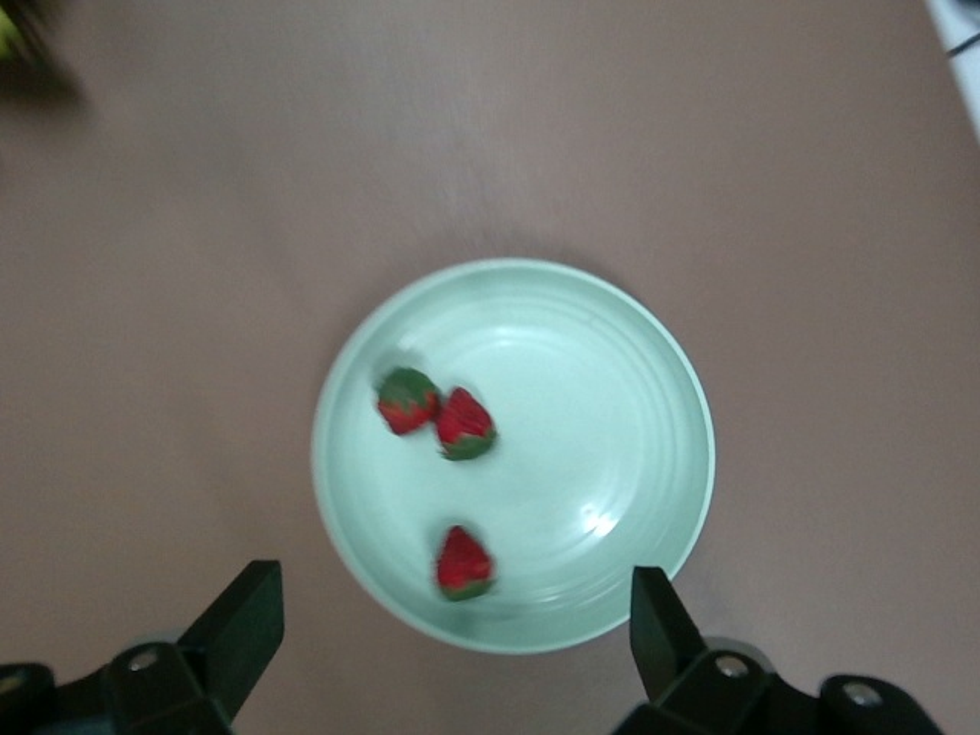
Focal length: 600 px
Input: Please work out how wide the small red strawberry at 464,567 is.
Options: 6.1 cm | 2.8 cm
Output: 2.8 cm
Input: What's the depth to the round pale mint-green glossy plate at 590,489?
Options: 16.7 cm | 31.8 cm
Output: 31.8 cm
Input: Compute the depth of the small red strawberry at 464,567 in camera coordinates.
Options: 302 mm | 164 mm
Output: 302 mm
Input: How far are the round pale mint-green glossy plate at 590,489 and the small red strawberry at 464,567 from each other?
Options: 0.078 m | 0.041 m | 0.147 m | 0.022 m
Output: 0.078 m
